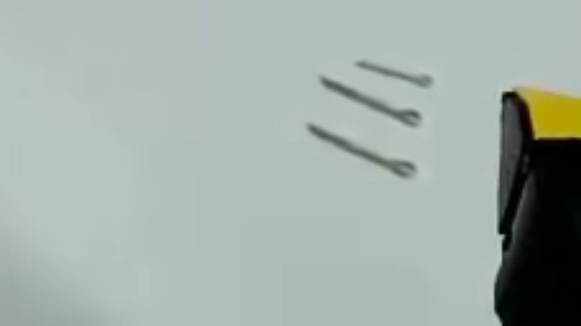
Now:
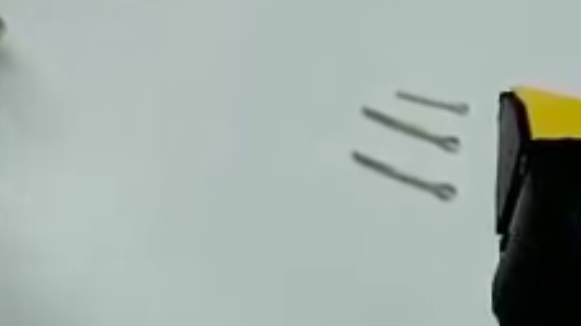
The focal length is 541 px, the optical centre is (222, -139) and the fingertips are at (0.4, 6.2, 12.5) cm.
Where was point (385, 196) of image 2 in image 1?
[346, 173]
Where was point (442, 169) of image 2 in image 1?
[401, 144]
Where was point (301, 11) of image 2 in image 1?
out of view
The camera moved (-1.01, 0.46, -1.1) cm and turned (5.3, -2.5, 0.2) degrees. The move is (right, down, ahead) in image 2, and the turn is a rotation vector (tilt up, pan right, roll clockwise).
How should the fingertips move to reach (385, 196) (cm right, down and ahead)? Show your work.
Match in image 1: (346, 173)
Lens distortion: too large to triangulate
Depth by eye ≈ 19.5 cm
Right of the camera ≈ 7.1 cm
Down from the camera ≈ 14.6 cm
From the fingertips = (right, down, depth) - fingertips = (7.1, 14.6, 19.5) - (0.4, 6.2, 12.5) = (6.7, 8.4, 7.0) cm
Between the fingers? no
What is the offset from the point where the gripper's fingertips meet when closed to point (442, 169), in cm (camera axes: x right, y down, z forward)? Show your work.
Match in image 1: (401, 144)
Lens distortion: too large to triangulate
Depth by eye ≈ 20.5 cm
Right of the camera ≈ 10.1 cm
Down from the camera ≈ 14.2 cm
From the fingertips = (right, down, depth) - fingertips = (10.1, 14.2, 20.5) - (0.4, 6.2, 12.5) = (9.7, 8.0, 8.0) cm
Between the fingers? no
